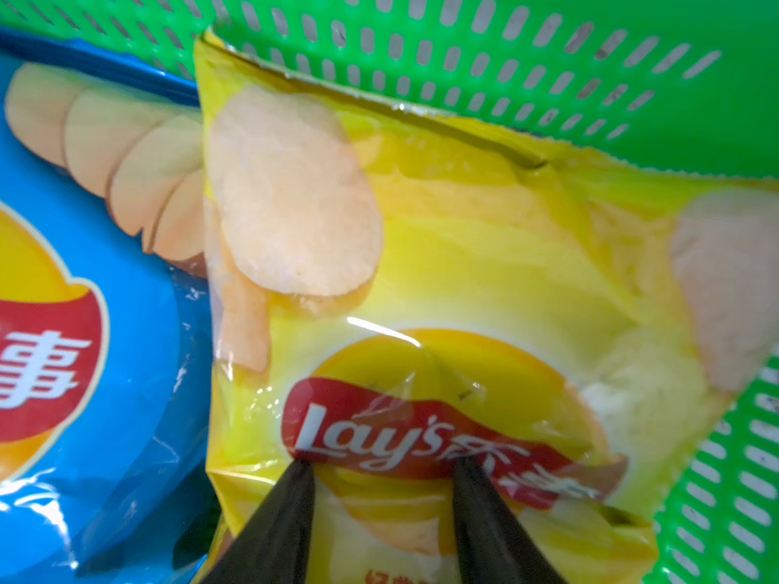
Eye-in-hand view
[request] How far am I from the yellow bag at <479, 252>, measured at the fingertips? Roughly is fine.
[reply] 7cm
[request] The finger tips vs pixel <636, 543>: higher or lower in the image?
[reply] higher
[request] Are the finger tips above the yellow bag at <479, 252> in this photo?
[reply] no
